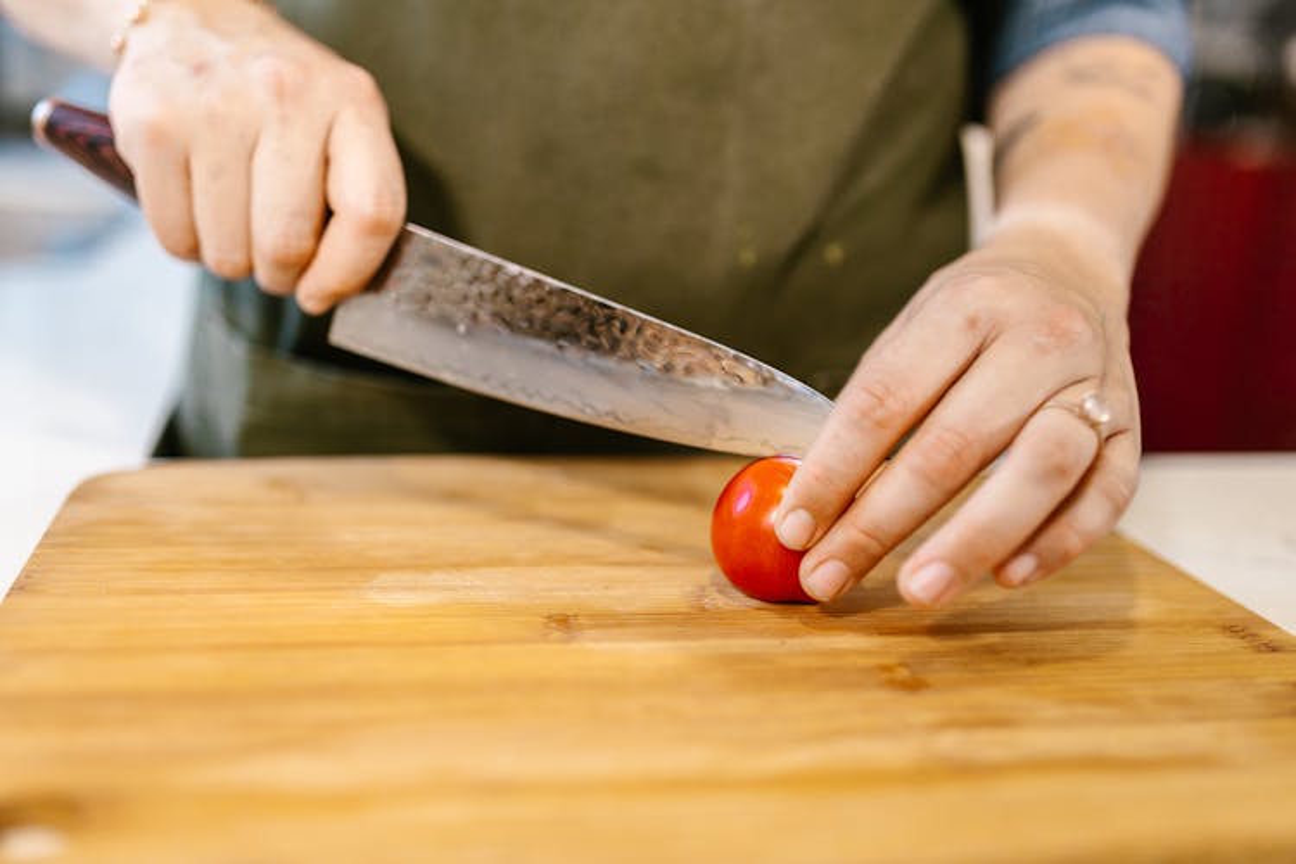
Give me the range from the camera to the red tomato at (757, 533). (Unit: cm) Roughly is fine. 65cm
Which would be longer on a tape measure, the knife at (529, 334) or the red tomato at (757, 533)? the knife
Teleop here, how wide is the knife at (529, 334) so I can set the jaws in cm? Roughly is fine. 5cm
camera to the knife at (529, 334) distance pls
(Unit: cm) Roughly is fine. 71cm
